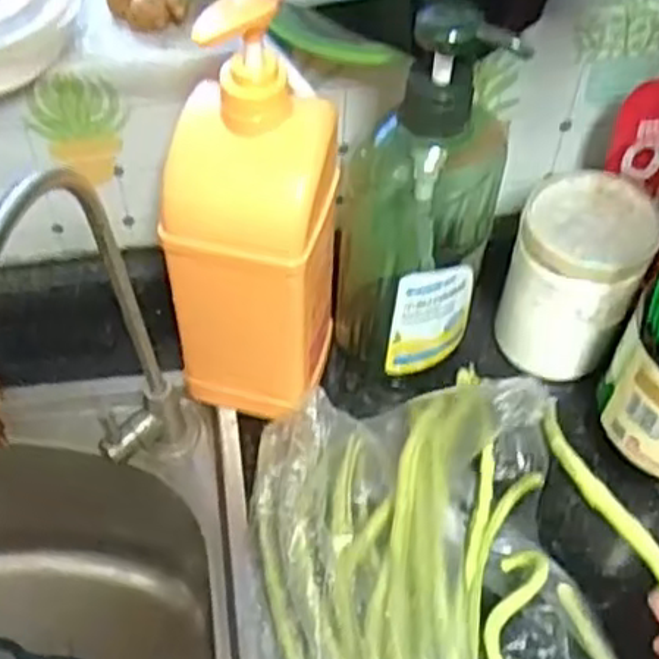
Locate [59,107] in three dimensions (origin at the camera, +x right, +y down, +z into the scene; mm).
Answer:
(-163, -134, 544)

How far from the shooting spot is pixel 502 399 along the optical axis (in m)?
0.525

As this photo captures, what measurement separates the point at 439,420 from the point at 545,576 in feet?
0.377

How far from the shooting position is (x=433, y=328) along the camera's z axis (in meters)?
0.595

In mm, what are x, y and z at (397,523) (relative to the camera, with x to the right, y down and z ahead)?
(41, 118, 551)

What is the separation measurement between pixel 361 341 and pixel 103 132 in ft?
0.727

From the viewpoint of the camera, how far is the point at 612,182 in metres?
0.608

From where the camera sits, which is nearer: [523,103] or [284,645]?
[284,645]

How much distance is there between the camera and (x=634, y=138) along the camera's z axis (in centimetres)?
59.2

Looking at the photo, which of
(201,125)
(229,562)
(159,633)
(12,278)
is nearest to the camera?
(201,125)

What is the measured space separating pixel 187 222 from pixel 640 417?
0.294 metres

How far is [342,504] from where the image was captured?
0.561 m

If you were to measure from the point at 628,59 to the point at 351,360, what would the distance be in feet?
0.856

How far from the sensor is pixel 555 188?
1.949 feet

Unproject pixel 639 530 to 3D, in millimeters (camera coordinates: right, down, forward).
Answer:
(150, 98, 447)

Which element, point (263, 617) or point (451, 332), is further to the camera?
point (451, 332)

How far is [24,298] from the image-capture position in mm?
654

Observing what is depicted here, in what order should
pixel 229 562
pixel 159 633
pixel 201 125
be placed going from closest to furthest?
pixel 201 125 < pixel 229 562 < pixel 159 633

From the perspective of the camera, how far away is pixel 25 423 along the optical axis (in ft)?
2.075

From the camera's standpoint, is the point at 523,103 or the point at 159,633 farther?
the point at 159,633

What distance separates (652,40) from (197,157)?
297 millimetres

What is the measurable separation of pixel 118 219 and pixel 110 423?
0.148 meters

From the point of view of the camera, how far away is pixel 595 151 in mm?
640
